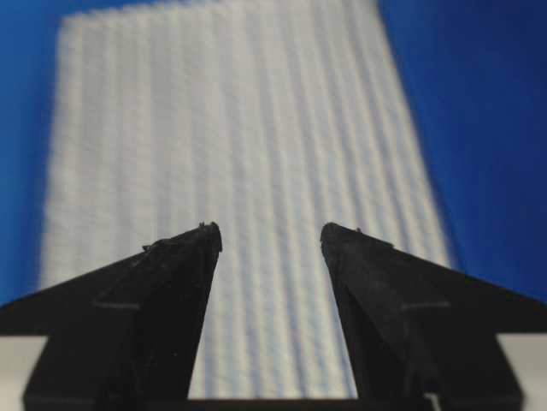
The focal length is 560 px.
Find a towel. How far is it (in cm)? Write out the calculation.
Location: (232, 154)
Opposite edges: (47, 199), (432, 199)
Apparent span = 432 - 47 = 385 px
Actual span ~ 27.8 cm
Depth = focal length * actual span / apparent span = 560 * 27.8 / 385 = 40.4 cm
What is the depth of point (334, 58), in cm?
46.6
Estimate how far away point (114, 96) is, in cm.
45.0
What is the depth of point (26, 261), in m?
0.377
